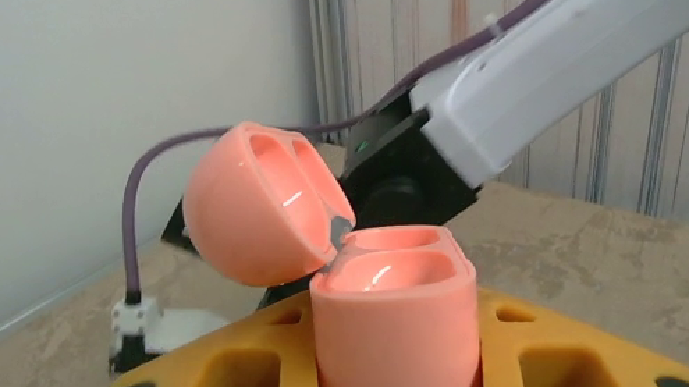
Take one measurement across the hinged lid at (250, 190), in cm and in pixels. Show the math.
True size ≈ 2.0 cm
Edges: (217, 142), (308, 275)
Size in pixels = √((308 - 217)² + (275 - 142)²) = 161 px
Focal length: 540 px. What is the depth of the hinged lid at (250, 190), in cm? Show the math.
Depth = focal length × true size / size in pixels = 540 × 2.0 / 161 = 6.7 cm
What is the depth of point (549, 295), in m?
0.575
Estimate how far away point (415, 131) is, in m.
0.277
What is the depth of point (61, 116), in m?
0.663
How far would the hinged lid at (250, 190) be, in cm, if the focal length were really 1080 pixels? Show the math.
Depth = focal length × true size / size in pixels = 1080 × 2.0 / 161 = 13.4 cm
